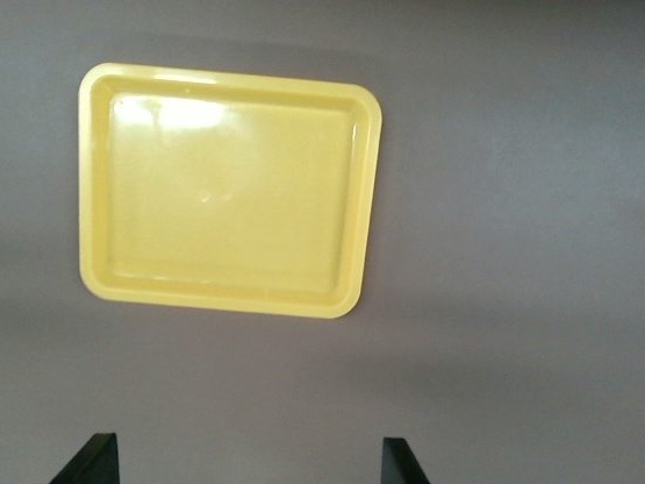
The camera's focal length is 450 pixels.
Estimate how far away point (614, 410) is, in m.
0.591
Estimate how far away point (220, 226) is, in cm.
54.7
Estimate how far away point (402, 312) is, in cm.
56.7
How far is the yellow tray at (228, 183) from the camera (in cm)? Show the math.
Physical size ≈ 33.4 cm
Opposite edges: (80, 178), (369, 203)
Size in the image = √((369 − 80)² + (203 − 178)²) = 290 px
Distance = focal length × physical size ÷ size in the image = 450 × 33.4 ÷ 290 = 51.8 cm
